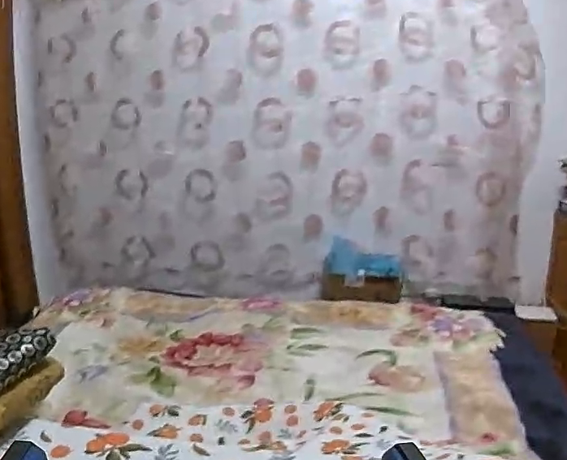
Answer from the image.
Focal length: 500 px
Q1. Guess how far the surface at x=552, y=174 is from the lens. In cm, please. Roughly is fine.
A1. 206 cm

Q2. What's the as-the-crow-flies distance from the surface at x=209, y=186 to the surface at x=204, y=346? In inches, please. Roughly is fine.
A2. 43 in

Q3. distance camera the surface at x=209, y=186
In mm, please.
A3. 2182 mm

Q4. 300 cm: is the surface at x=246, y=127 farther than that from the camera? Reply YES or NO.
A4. NO

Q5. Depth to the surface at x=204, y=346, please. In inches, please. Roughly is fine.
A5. 47 in

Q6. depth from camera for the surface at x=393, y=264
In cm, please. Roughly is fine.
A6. 206 cm

